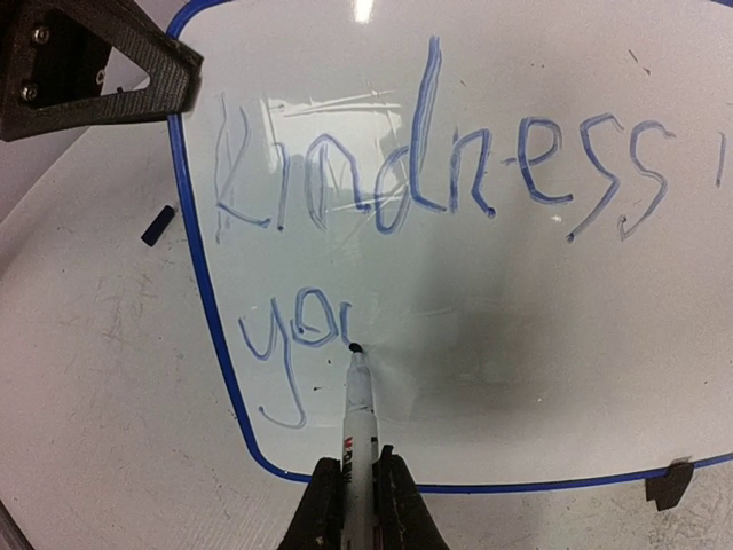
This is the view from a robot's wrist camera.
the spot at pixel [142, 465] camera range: 208 millimeters
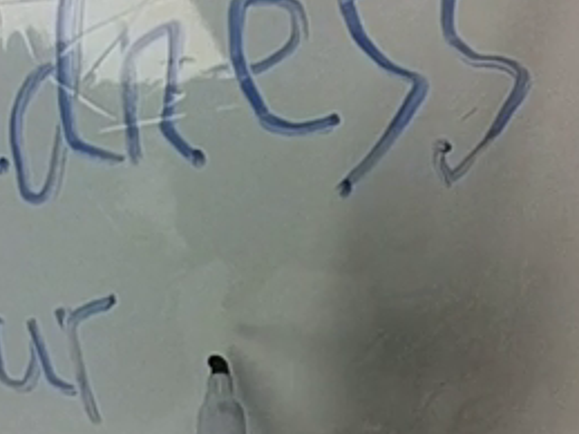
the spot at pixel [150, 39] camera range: 133 millimeters
